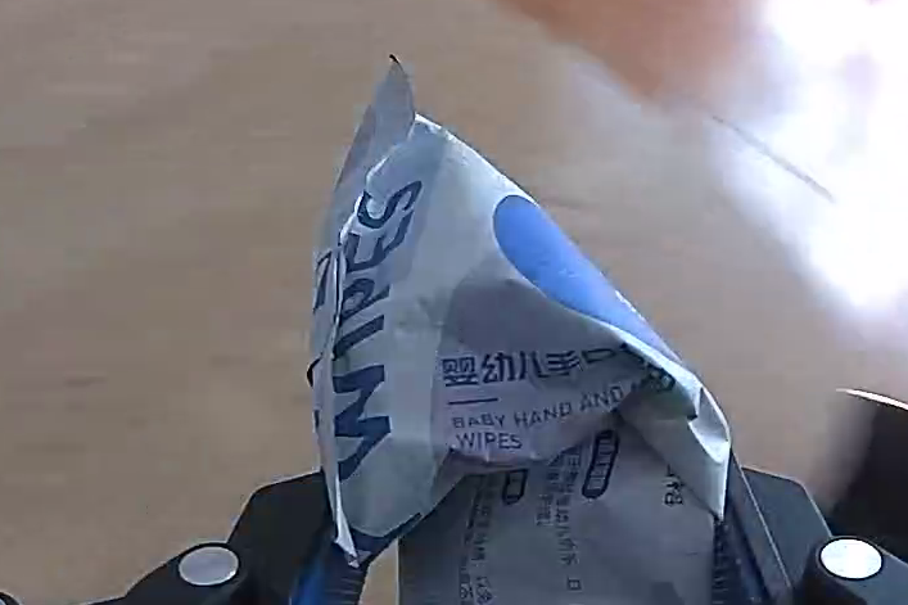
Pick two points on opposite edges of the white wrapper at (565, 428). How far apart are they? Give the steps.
True span ≈ 4.8 cm
Endpoints: (321, 458), (719, 410)
Apparent span = √((719 - 321)² + (458 - 410)²) = 401 px
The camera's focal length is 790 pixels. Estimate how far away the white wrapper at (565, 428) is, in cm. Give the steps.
Distance from the camera = focal length × true span / apparent span = 790 × 4.8 / 401 = 9.5 cm
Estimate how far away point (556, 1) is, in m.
1.308
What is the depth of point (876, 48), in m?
1.476
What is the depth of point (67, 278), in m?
0.243
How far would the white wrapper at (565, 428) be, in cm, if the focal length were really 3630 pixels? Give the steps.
Distance from the camera = focal length × true span / apparent span = 3630 × 4.8 / 401 = 43.5 cm
